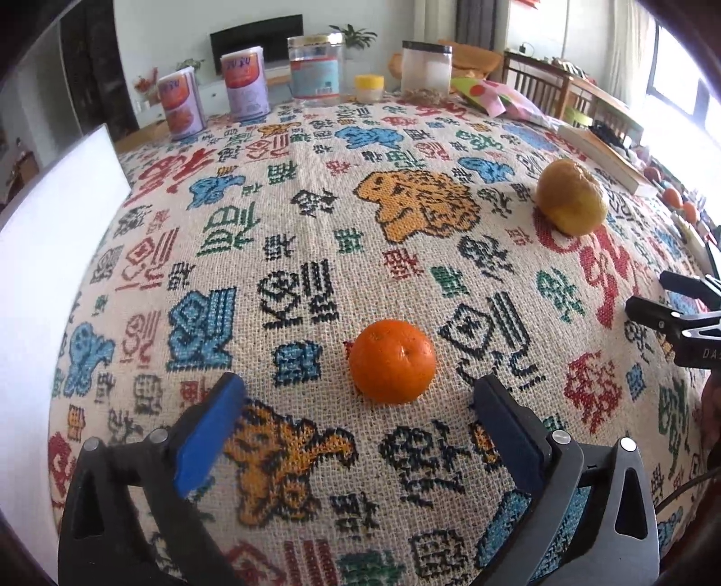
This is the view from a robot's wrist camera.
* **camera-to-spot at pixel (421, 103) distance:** 36.3 cm
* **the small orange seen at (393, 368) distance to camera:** 9.2 cm
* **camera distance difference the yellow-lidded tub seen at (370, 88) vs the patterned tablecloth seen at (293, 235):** 17.7 cm
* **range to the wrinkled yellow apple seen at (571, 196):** 14.6 cm
